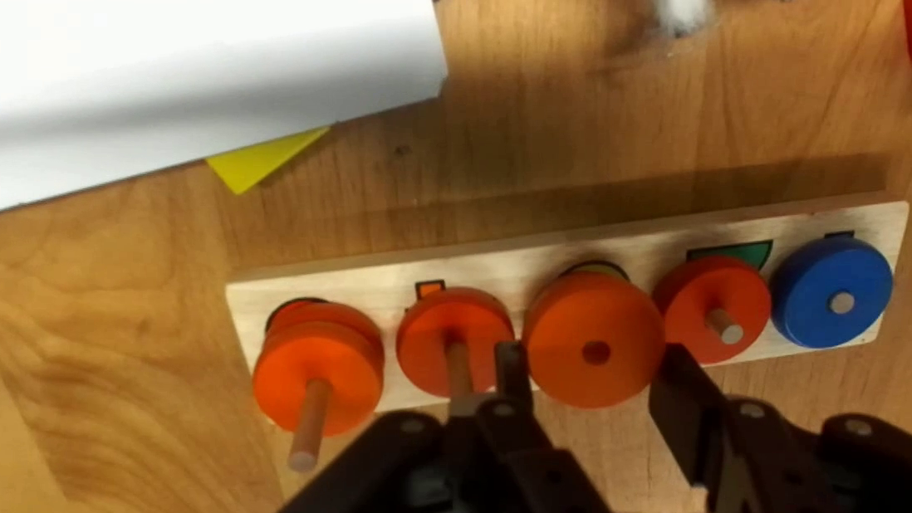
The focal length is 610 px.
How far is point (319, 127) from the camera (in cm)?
14.9
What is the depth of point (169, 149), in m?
0.148
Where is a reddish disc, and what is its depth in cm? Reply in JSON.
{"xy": [695, 291], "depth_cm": 18.1}
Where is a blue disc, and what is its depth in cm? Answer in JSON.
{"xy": [820, 283], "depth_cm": 18.5}
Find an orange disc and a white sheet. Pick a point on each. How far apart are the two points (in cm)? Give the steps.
Orange disc: at (425, 344), depth ~ 18.3 cm
White sheet: at (198, 75), depth ~ 14.1 cm
Difference across the image ~ 8.1 cm
Depth difference = 18.3 - 14.1 = 4.2 cm
Total distance = sqrt(difference across the image**2 + depth difference**2) = sqrt(8.1**2 + 4.2**2) = 9.1 cm
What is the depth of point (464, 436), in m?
0.125
